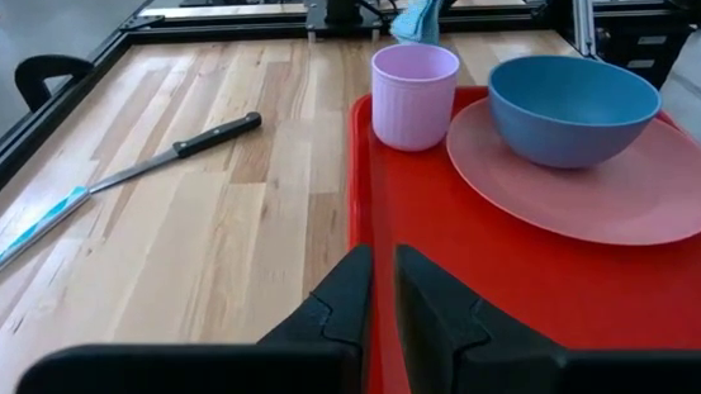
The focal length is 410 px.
What's the distance from my viewpoint to the cloth at (430, 0) in m? Leave out the unit.
Answer: 0.445
Given 0.2 meters, is point (436, 8) nearer the camera than that? Yes or no?
Answer: no
Report the depth value at point (193, 202). In m, please. Leave out the unit.
Answer: 0.402
distance from camera to point (427, 336) in m? Leave out the unit.
Answer: 0.076
How far off is point (154, 133) from whoever took this picture in m? Leave out the unit.
Answer: 0.495
Please tell me the depth of point (448, 256) as seen from the camera. In m, please. Leave out the unit.
Answer: 0.340
Can you tell if point (379, 127) is closer to the camera than point (128, 243)? Yes or no?
Answer: no
